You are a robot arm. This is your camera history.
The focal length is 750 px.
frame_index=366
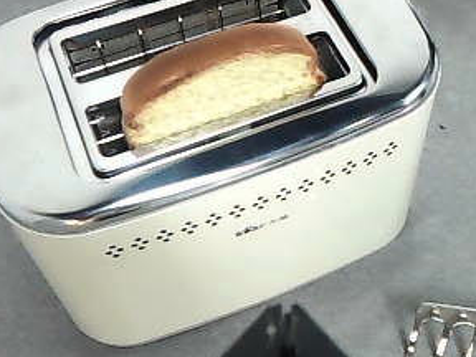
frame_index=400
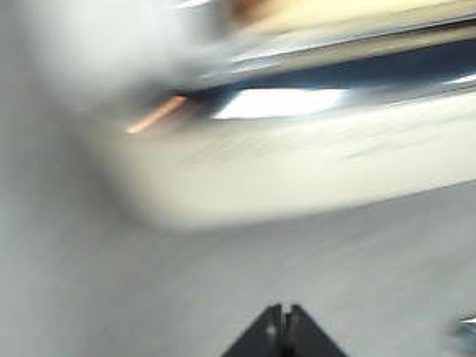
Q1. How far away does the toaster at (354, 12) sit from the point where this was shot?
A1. 26.7cm

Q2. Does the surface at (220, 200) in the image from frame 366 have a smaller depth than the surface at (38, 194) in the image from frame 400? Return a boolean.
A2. true

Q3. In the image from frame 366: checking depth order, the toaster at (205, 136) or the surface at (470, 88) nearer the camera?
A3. the toaster at (205, 136)

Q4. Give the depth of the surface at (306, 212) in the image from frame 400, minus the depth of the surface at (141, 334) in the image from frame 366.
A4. -6.5cm

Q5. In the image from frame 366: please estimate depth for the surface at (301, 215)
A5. 42.2cm

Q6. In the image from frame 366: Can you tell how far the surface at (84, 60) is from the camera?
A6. 43.0cm

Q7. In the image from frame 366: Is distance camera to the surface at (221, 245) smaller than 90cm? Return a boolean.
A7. true

